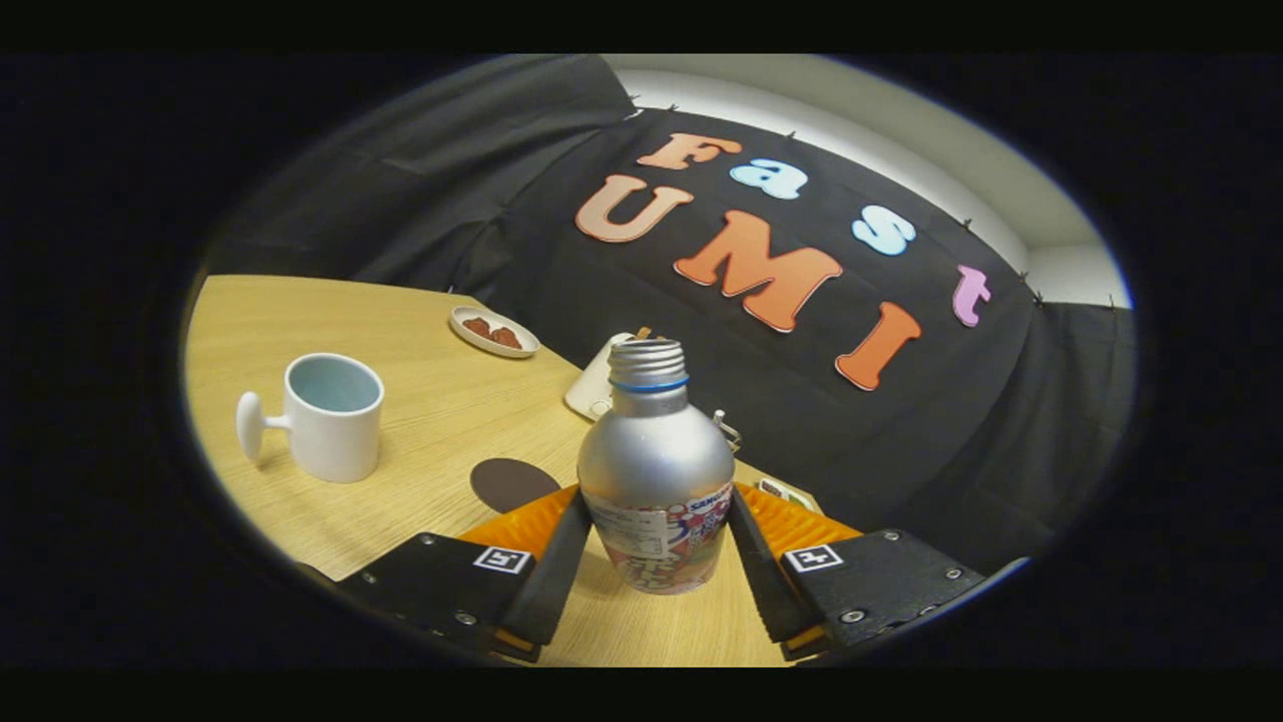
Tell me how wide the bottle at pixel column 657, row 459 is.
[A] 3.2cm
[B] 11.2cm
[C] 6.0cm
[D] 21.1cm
C
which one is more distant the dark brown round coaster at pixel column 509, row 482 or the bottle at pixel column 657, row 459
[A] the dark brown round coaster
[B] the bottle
A
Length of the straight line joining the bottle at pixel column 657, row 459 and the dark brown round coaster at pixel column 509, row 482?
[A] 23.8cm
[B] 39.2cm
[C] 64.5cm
A
